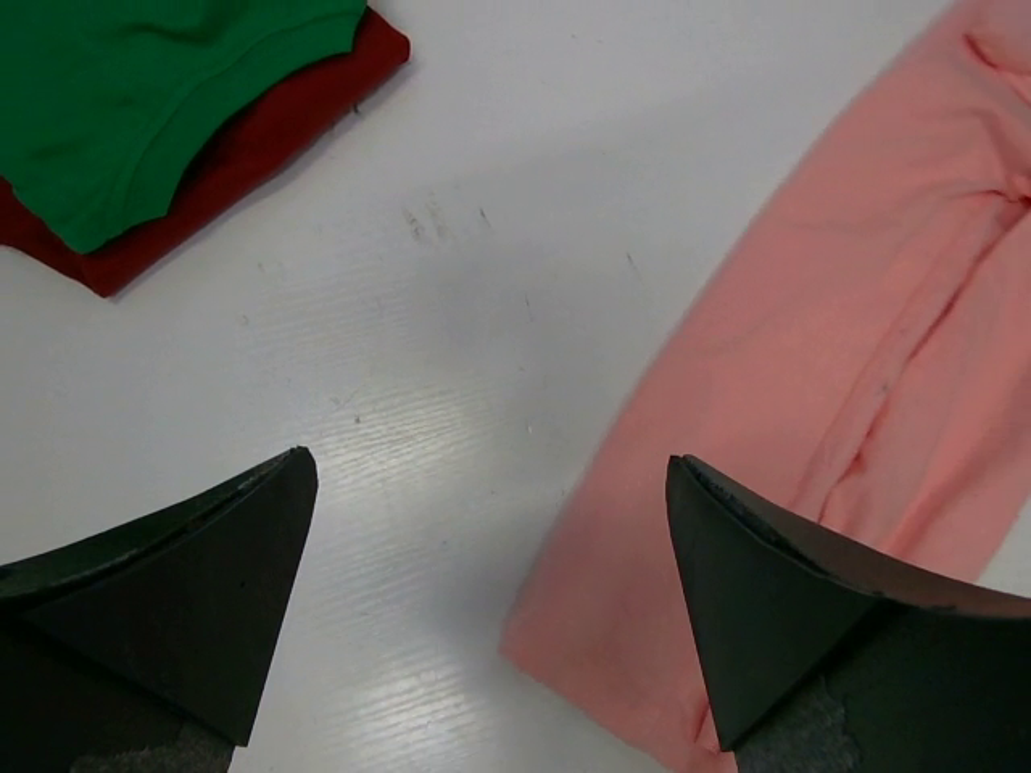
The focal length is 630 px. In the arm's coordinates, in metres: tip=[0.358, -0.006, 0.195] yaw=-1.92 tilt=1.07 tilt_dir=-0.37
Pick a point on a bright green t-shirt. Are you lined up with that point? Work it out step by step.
Bright green t-shirt: at (116, 87)
Going straight down, the gripper lands at: (485, 489)
Offset right in the picture: about -0.176 m
Offset up in the picture: about 0.181 m
Picture right, in the arm's axes = (cos(yaw), sin(yaw)) = (cos(-1.92), sin(-1.92)) = (-0.342, -0.940)
Picture up, in the arm's axes = (-sin(yaw), cos(yaw)) = (0.940, -0.342)
Move = offset right * picture right + offset up * picture up = -0.176 * (-0.342, -0.940) + 0.181 * (0.940, -0.342) = (0.230, 0.104) m
New position = tip + move = (0.358, -0.006) + (0.230, 0.104) = (0.588, 0.098) m
Length of the move = sqrt(0.230^2 + 0.104^2) = 0.252 m
Lined up (within 0.02 m)? 0.252 >= 0.02, so no
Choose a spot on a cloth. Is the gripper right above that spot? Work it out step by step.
Cloth: at (846, 369)
Going straight down, the gripper lands at: (485, 489)
Offset right in the picture: about 0.198 m
Offset up in the picture: about 0.069 m
Picture right, in the arm's axes = (cos(yaw), sin(yaw)) = (cos(-1.92), sin(-1.92)) = (-0.342, -0.940)
Picture up, in the arm's axes = (-sin(yaw), cos(yaw)) = (0.940, -0.342)
Move = offset right * picture right + offset up * picture up = 0.198 * (-0.342, -0.940) + 0.069 * (0.940, -0.342) = (-0.003, -0.210) m
New position = tip + move = (0.358, -0.006) + (-0.003, -0.210) = (0.355, -0.216) m
Length of the move = sqrt((-0.003)^2 + (-0.210)^2) = 0.210 m
Lined up (within 0.02 m)? 0.210 >= 0.02, so no
